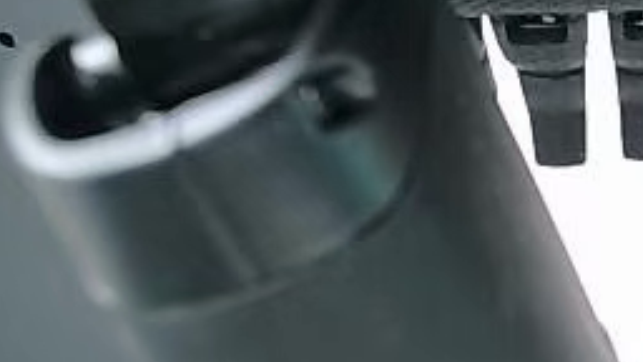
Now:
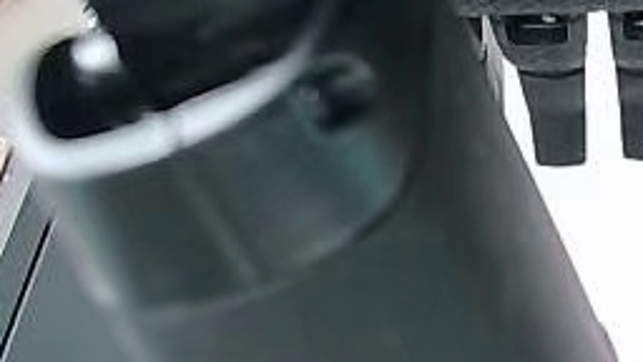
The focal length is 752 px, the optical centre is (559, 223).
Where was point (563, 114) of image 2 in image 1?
on the gripper
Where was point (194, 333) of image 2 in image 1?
on the gripper
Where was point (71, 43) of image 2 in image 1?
on the gripper
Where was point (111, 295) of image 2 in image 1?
on the gripper
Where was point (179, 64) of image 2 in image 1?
on the gripper
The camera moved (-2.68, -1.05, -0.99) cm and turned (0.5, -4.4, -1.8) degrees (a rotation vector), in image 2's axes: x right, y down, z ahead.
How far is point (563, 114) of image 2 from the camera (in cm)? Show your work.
Match in image 1: it moves with the camera, so can't triangulate
Estimated depth ~ 16.3 cm
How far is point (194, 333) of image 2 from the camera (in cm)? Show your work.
Match in image 1: it moves with the camera, so can't triangulate
Estimated depth ~ 5.5 cm
